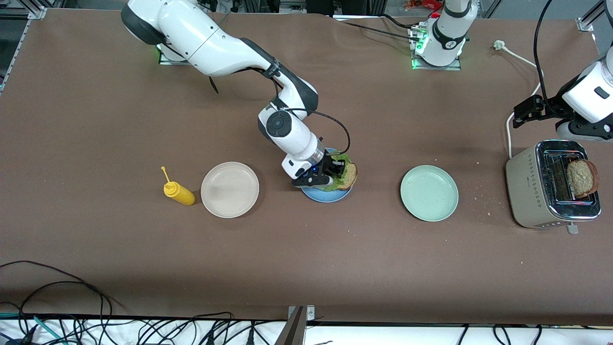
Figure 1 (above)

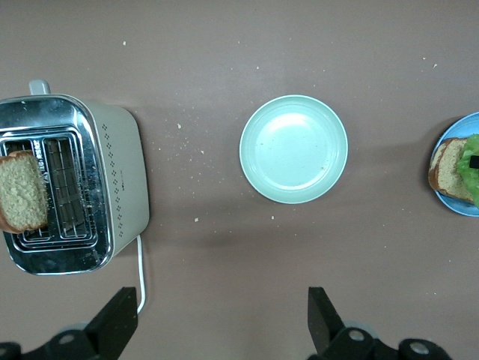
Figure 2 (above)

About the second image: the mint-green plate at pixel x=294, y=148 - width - 0.20 m
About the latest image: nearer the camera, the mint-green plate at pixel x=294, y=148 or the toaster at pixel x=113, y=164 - The toaster
